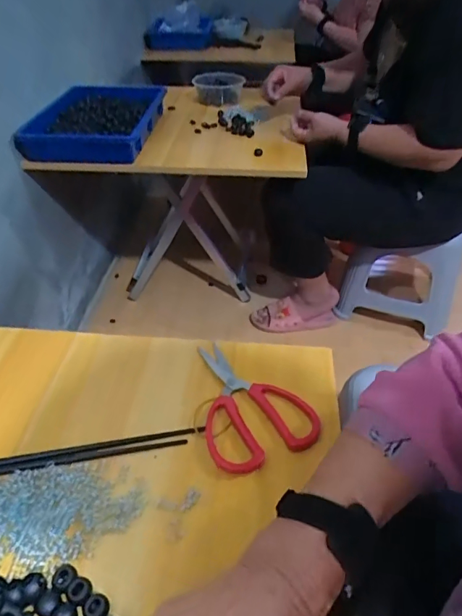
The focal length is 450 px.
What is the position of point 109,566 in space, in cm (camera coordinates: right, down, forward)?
(-9.3, 19.7, 34.1)

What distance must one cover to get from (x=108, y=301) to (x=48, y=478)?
103.1 centimetres

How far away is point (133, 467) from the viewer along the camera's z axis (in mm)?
401

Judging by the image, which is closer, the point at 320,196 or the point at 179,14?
the point at 320,196

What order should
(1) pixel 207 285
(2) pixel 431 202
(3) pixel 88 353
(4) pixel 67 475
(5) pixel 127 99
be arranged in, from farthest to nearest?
1. (1) pixel 207 285
2. (5) pixel 127 99
3. (2) pixel 431 202
4. (3) pixel 88 353
5. (4) pixel 67 475

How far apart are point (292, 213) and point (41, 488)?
86.4cm

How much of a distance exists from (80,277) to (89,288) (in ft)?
0.241

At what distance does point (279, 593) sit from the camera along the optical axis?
0.257 metres

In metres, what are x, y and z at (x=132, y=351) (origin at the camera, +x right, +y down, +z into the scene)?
(-0.112, 0.050, 0.506)

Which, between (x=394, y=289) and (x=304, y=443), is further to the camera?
(x=394, y=289)

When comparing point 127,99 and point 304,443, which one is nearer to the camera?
point 304,443

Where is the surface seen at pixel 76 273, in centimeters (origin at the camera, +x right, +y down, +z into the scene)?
(-44.6, -9.9, 128.6)

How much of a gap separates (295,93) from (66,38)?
74.8 cm

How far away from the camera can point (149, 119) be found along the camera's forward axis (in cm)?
105.1

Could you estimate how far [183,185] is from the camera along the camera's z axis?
1142 millimetres

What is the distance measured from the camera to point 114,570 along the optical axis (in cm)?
33.9

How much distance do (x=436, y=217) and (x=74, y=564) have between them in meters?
0.959

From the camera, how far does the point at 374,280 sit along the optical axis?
157.2 cm

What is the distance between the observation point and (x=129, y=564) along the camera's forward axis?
0.342 meters

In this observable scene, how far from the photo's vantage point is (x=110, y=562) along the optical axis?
1.123 feet

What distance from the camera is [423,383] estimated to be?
12.71 inches

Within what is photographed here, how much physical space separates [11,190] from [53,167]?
0.371 feet

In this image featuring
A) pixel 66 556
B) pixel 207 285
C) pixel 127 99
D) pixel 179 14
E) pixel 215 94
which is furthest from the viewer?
pixel 179 14
